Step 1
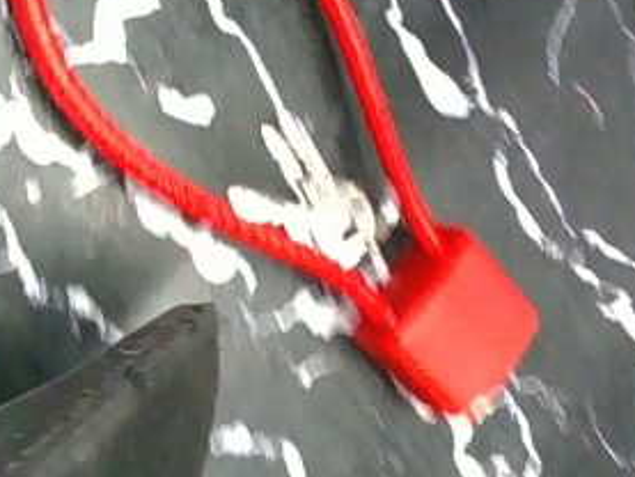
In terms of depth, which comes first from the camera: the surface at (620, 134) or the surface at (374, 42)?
The surface at (374, 42)
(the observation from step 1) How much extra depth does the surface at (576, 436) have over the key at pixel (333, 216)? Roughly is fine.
5cm
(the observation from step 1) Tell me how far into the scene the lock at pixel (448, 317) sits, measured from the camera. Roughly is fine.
22cm
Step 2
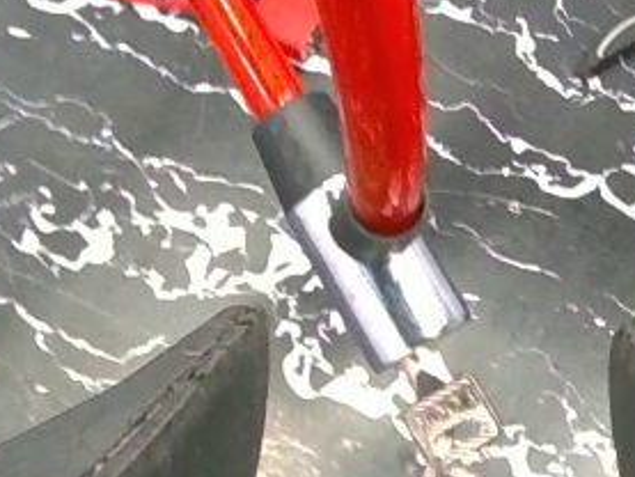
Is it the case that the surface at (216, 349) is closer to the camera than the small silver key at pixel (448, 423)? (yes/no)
Yes
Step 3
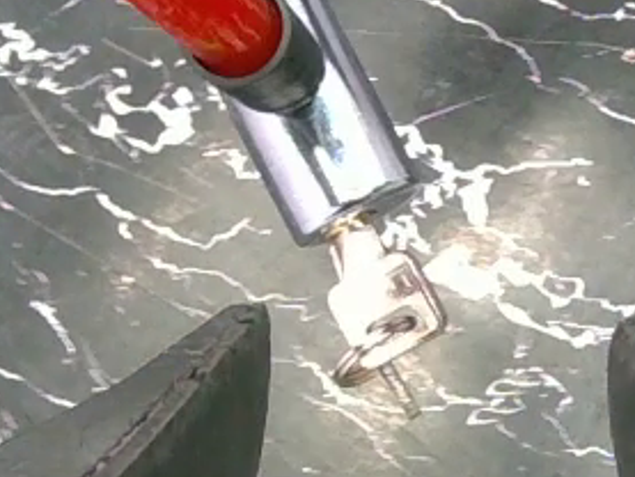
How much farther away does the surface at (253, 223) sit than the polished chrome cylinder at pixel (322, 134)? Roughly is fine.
25cm
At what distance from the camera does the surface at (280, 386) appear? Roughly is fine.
39cm
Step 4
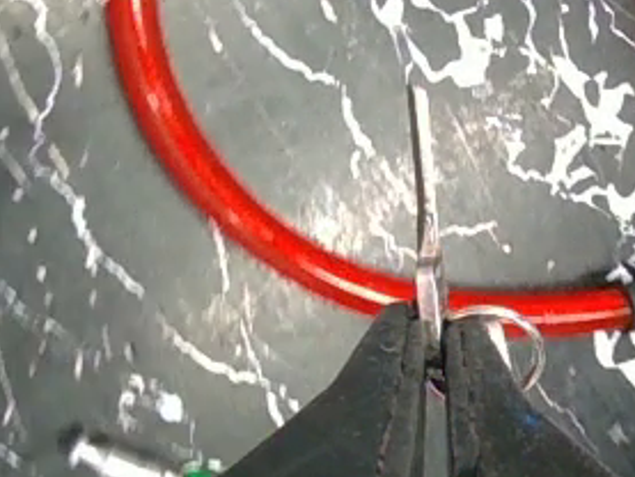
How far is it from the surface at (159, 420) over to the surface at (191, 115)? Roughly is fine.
9cm
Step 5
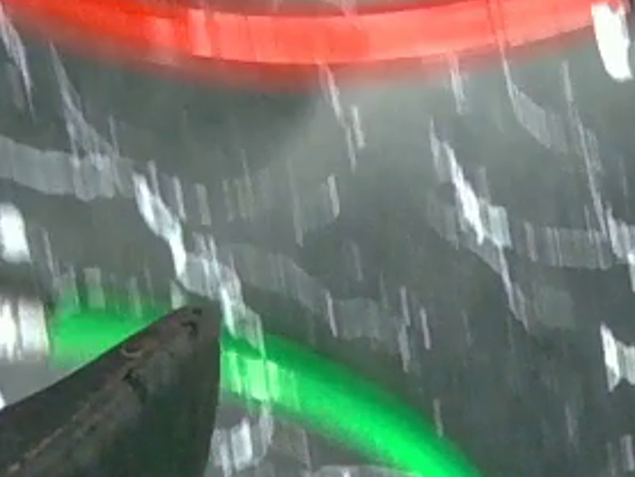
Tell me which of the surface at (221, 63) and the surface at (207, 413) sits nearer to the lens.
The surface at (207, 413)
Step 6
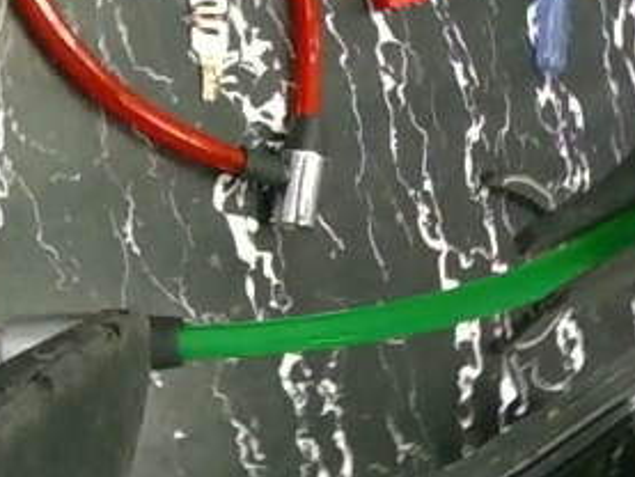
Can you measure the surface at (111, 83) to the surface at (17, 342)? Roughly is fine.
12cm
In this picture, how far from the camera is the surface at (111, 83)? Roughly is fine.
47cm
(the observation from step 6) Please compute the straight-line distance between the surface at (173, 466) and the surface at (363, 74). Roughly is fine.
24cm
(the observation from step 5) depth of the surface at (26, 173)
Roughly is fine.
22cm
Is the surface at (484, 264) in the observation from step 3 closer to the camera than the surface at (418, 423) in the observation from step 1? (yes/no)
No
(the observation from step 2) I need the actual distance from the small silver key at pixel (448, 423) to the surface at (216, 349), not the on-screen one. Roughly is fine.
31cm
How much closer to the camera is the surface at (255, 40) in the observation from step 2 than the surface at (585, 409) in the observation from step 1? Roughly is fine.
5cm
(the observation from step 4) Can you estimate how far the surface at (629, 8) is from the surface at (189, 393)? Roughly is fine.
18cm
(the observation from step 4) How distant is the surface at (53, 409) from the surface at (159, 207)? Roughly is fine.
6cm
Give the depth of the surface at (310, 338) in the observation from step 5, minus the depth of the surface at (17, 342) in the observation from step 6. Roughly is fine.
-20cm
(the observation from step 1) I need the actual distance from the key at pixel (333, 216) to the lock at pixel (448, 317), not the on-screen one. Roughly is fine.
3cm
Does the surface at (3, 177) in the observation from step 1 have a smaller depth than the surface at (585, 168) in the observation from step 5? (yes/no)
Yes
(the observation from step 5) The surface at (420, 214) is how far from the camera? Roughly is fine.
25cm
